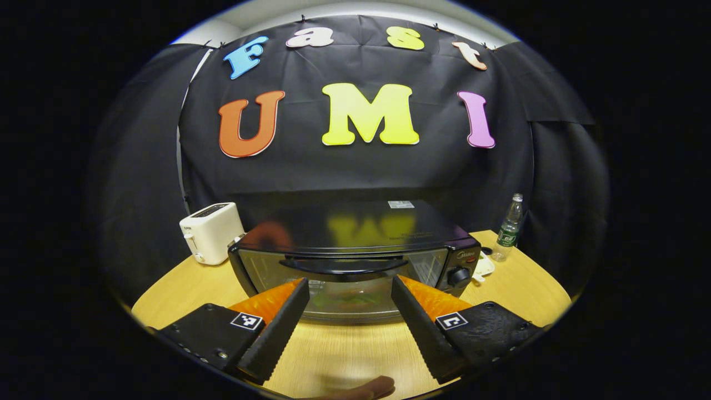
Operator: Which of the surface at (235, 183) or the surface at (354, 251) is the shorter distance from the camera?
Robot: The surface at (354, 251).
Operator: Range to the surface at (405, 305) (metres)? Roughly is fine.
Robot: 0.10 m.
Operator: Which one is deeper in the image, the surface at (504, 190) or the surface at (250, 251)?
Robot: The surface at (504, 190).
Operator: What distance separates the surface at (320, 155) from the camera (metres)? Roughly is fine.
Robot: 0.53 m.
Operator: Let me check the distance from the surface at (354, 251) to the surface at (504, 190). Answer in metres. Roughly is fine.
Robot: 0.78 m.
